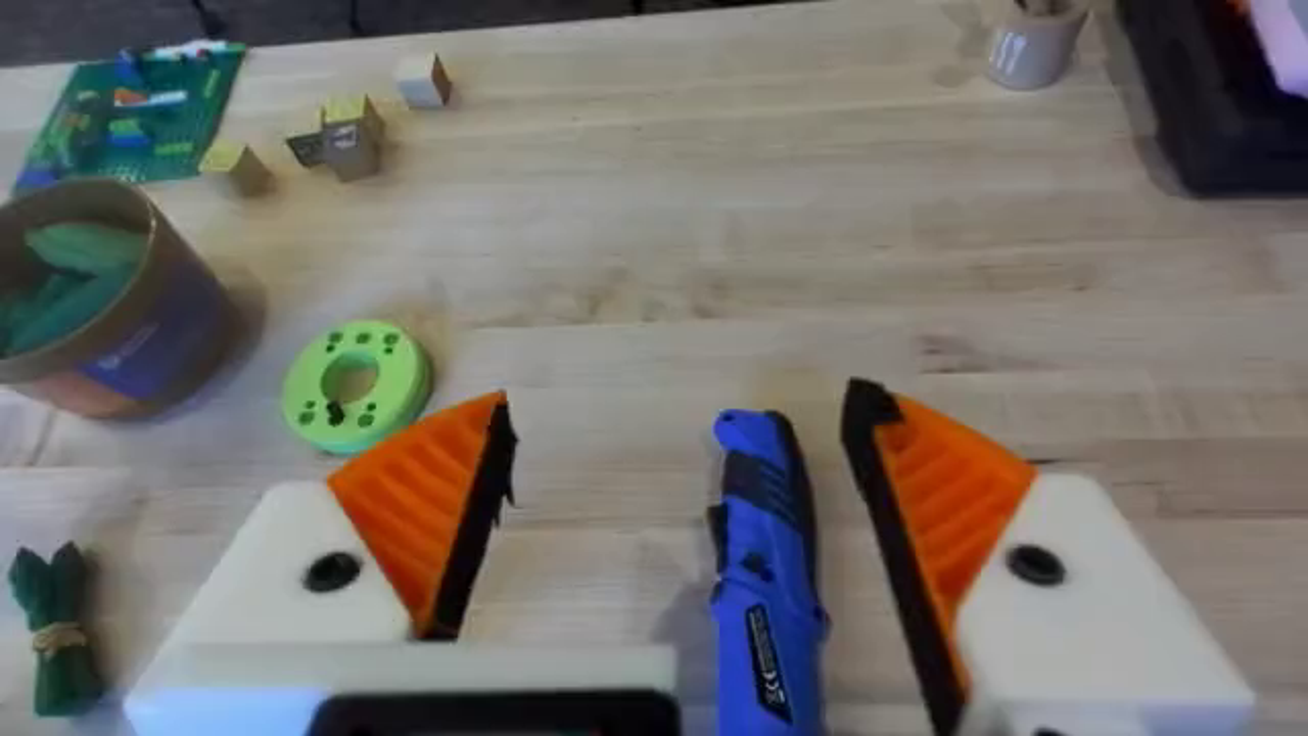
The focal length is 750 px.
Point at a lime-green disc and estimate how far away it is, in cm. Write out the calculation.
Pixel: (352, 383)
Edge pixels: (289, 422), (422, 346)
Size in pixels = sqrt((422 - 289)**2 + (422 - 346)**2) = 153 px
True size ~ 9.2 cm
Depth = focal length * true size / size in pixels = 750 * 9.2 / 153 = 45.1 cm
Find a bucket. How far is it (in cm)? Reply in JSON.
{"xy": [123, 330], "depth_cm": 42.4}
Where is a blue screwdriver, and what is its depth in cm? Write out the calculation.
Pixel: (761, 553)
Edge pixels: (718, 572), (814, 572)
Size in pixels = 814 - 718 = 96 px
True size ~ 4.8 cm
Depth = focal length * true size / size in pixels = 750 * 4.8 / 96 = 37.5 cm
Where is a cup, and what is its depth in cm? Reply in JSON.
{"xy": [1026, 43], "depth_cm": 53.0}
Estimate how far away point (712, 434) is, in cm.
44.8
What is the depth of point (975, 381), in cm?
44.8
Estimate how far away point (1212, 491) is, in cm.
40.3
